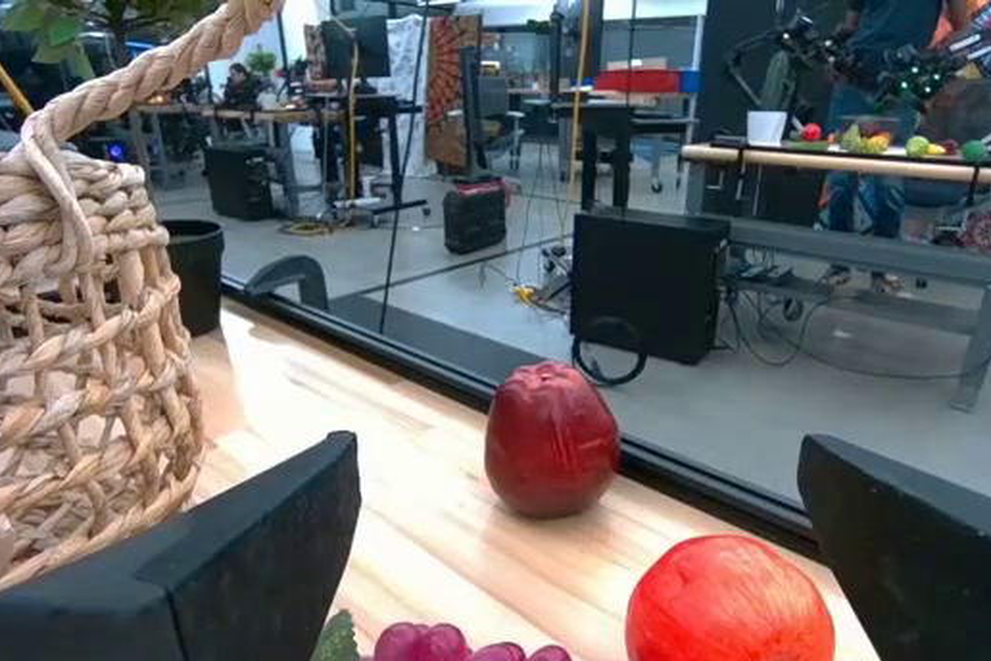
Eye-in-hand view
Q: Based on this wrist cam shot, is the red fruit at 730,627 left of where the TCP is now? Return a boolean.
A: false
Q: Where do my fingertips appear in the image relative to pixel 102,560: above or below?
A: above
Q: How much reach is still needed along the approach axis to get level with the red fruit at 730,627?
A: about 7.5 centimetres
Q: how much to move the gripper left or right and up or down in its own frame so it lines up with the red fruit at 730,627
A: right: 6.0 centimetres and down: 11.4 centimetres
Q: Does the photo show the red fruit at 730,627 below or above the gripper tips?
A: below
